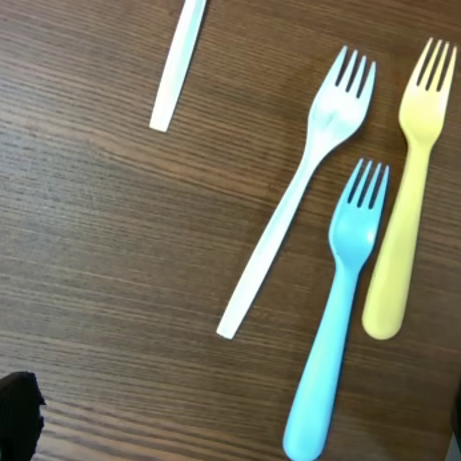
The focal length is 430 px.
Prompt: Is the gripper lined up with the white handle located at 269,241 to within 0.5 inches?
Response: No

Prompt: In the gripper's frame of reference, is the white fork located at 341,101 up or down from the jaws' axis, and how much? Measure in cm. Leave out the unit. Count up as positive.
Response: 3.9

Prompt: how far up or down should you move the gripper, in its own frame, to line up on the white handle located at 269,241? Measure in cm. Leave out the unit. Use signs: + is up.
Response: -2.8

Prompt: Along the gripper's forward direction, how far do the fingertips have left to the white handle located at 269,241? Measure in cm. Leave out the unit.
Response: 13.2

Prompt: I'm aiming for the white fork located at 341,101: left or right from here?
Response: right

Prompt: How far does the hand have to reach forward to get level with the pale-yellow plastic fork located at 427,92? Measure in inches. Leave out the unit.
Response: 6.9

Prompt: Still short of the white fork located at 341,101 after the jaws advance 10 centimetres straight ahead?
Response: Yes

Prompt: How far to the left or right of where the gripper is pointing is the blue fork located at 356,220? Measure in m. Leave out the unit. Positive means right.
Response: 0.058

